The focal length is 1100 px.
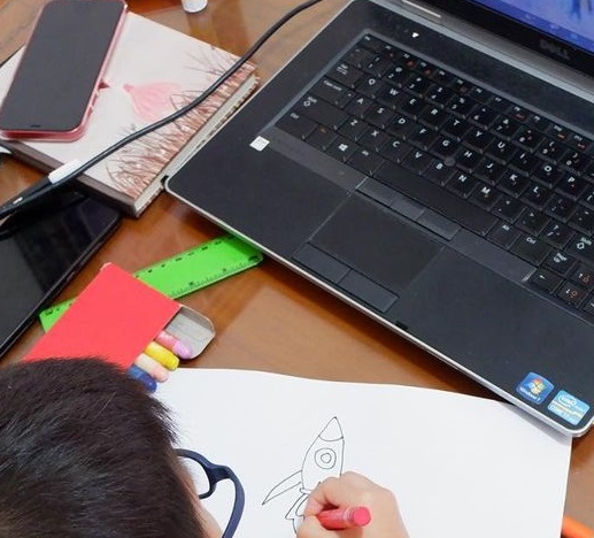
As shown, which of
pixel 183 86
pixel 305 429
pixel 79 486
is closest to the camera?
pixel 79 486

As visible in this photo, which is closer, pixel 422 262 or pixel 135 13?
pixel 422 262

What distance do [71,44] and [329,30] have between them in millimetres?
242

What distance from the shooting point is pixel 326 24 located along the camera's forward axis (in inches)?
38.0

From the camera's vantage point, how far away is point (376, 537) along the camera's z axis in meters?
0.68

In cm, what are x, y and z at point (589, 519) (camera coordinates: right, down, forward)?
(19, 16, 70)

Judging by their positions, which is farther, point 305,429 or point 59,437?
point 305,429

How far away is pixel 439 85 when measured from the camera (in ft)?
2.89

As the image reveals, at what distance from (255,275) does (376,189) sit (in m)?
0.12

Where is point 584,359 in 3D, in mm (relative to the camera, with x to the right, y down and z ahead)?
(194, 61, 744)

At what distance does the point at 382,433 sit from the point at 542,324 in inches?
5.3

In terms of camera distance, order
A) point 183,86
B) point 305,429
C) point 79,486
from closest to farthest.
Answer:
1. point 79,486
2. point 305,429
3. point 183,86

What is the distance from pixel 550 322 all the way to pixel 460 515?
15cm

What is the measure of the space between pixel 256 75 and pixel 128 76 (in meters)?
0.11

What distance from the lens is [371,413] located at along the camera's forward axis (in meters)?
0.77

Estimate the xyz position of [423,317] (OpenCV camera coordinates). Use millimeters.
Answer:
(90, 35, 788)

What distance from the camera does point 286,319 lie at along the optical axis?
84 cm

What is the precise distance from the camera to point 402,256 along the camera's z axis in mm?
819

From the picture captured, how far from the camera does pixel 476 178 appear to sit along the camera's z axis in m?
0.84

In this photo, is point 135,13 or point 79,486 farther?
point 135,13

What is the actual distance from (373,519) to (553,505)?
118mm

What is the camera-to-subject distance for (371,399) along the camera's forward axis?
78 centimetres

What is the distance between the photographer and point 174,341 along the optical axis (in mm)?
826
